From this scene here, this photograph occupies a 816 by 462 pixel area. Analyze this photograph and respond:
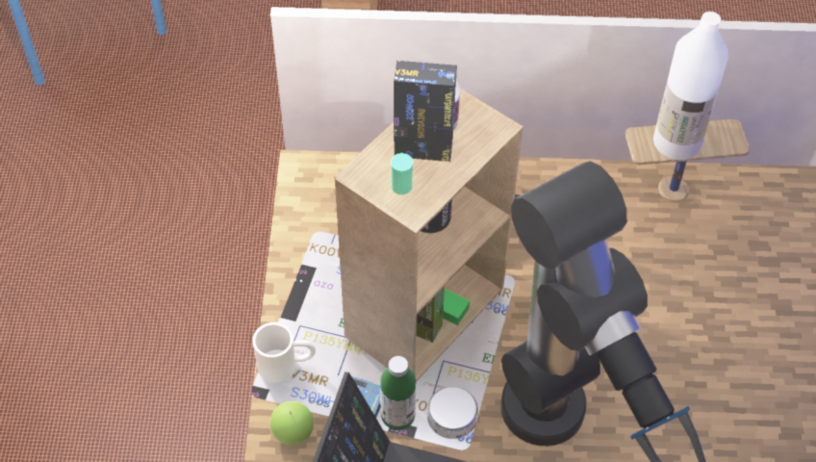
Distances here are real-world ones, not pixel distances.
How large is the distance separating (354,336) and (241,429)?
0.895 m

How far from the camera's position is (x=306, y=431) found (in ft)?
7.006

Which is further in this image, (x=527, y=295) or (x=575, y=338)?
(x=527, y=295)

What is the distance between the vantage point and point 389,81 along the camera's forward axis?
2542 mm

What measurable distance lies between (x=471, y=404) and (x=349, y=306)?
26.1 centimetres

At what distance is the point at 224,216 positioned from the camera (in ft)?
11.228

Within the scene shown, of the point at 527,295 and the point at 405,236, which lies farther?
the point at 527,295

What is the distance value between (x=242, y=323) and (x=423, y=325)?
42.27 inches

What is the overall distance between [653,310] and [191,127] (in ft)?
5.550

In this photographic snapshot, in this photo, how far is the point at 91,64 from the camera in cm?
373.3

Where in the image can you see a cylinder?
(401,174)

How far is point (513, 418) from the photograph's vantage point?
2.166m

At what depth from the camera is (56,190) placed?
11.379 feet

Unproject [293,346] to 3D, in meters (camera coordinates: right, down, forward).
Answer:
(-0.193, 0.194, 2.199)

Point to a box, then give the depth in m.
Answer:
(423,110), 1.860 m

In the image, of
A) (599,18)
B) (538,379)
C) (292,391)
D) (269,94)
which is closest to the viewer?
(538,379)

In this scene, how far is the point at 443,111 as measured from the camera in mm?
1857

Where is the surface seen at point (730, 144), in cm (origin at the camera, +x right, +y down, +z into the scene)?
(58.6, -15.6, 236.6)

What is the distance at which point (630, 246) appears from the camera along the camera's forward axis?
2414 mm
